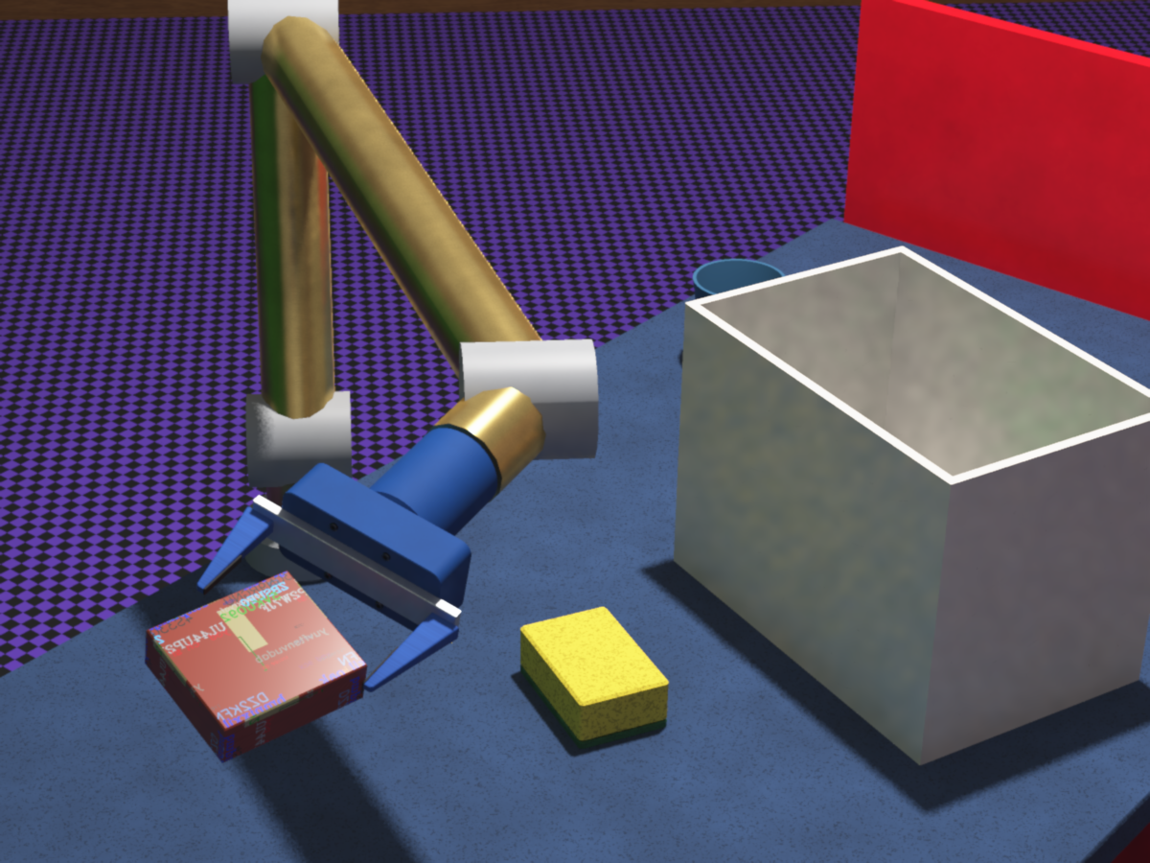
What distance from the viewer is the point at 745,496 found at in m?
1.722

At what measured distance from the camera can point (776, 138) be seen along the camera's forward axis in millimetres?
4384

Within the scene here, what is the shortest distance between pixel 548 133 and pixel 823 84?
59.9 cm

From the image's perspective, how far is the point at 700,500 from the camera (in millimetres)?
1778

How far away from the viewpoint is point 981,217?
234.3 centimetres

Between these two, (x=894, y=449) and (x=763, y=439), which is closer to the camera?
(x=894, y=449)

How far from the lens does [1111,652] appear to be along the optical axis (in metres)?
1.674

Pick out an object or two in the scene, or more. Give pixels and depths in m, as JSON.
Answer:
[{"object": "sponge", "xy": [593, 677], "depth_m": 1.629}]

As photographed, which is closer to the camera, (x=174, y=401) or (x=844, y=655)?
(x=844, y=655)

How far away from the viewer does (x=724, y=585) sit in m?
1.778

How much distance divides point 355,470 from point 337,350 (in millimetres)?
365

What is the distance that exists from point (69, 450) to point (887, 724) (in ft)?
6.347

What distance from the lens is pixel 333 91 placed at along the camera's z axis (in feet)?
5.252

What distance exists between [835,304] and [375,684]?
2.265 ft

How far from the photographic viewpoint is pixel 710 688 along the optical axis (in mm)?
1687

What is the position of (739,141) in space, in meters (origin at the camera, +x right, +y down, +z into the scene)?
(0.301, -0.531, 4.369)

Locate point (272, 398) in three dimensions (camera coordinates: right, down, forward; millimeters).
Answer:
(-223, -24, 1756)

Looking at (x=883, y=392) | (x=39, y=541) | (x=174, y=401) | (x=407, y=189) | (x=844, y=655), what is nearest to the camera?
(x=407, y=189)
